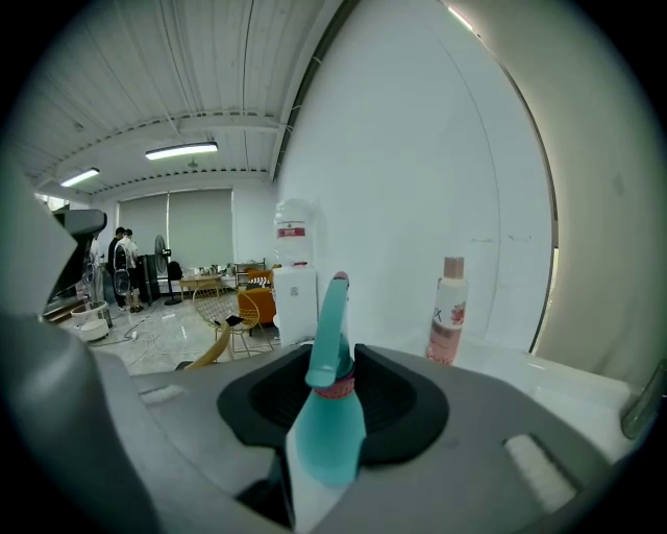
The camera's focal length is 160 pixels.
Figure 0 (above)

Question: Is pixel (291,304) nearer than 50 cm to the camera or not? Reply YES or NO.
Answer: NO

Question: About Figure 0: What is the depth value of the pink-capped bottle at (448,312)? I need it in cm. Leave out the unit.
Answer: 20.2

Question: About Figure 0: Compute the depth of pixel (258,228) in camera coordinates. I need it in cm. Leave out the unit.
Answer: 361.2

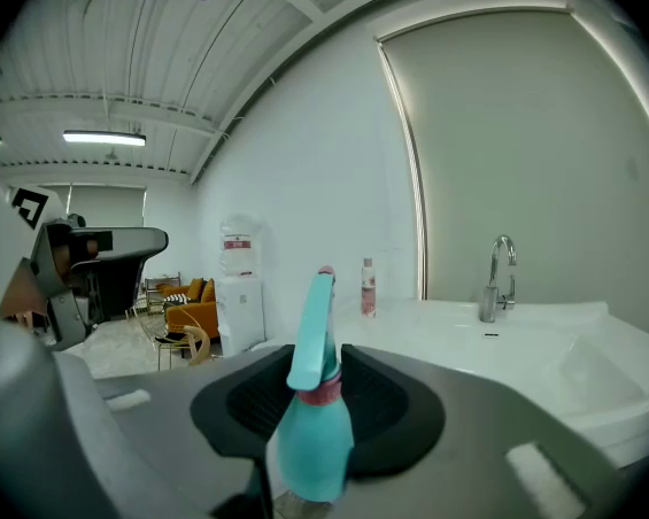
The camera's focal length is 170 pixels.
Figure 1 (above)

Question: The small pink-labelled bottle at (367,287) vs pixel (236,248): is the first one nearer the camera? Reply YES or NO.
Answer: YES

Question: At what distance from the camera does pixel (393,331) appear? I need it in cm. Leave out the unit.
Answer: 44.0

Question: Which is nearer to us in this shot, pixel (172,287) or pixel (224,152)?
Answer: pixel (224,152)

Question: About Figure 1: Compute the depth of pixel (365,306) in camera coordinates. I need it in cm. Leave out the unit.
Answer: 61.2

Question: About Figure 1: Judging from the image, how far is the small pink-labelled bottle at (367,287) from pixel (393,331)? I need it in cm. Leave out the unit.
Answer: 19.9

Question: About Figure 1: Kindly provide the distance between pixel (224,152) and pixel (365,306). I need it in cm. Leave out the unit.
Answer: 270.0

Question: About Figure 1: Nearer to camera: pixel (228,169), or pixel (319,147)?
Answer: pixel (319,147)

